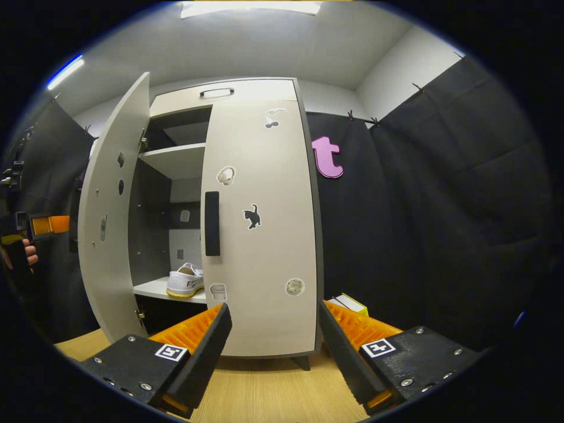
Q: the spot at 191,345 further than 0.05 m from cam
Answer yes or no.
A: Yes.
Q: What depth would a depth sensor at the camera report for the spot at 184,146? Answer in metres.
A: 0.454 m.
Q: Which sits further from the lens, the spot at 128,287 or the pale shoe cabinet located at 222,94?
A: The pale shoe cabinet located at 222,94.
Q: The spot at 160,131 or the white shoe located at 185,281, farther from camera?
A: The spot at 160,131.
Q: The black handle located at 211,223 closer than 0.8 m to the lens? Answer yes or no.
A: Yes.
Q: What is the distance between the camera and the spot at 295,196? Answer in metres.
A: 0.427 m.
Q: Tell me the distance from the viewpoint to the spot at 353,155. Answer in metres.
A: 0.948 m.
